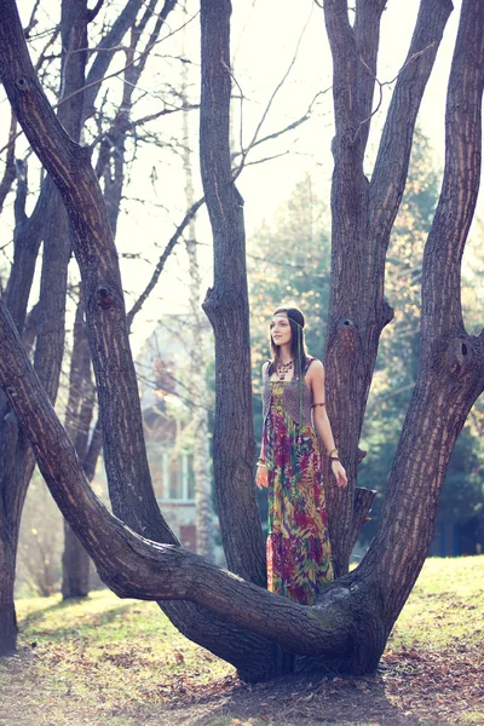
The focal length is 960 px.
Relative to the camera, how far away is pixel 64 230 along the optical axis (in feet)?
29.8

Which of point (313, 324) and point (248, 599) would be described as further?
point (313, 324)

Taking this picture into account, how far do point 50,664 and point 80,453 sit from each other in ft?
19.5

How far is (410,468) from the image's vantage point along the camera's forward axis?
622cm

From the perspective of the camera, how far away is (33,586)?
65.1ft

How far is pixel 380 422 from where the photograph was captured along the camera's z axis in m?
23.8

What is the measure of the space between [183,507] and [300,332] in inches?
961

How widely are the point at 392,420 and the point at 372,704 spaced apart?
1814 cm

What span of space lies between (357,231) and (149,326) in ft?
30.2

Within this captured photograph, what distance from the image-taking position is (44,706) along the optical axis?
6391 millimetres

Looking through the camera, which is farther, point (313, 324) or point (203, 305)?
point (313, 324)

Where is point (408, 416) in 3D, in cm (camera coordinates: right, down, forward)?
(111, 36, 641)

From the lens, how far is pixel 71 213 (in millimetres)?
6078

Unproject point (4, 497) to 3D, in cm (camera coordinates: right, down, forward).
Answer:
(-215, 122, 866)

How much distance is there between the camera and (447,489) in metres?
21.6

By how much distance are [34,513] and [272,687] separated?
889 inches

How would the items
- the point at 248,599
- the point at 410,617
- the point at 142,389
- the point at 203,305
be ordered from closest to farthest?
1. the point at 248,599
2. the point at 203,305
3. the point at 410,617
4. the point at 142,389

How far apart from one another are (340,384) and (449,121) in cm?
195

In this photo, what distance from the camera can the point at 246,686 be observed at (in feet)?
21.2

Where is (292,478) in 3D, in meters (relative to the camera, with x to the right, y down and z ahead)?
(0.35, 0.81, 6.72)

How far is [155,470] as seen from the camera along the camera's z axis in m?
29.7

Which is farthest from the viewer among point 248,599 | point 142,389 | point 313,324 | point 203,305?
point 313,324
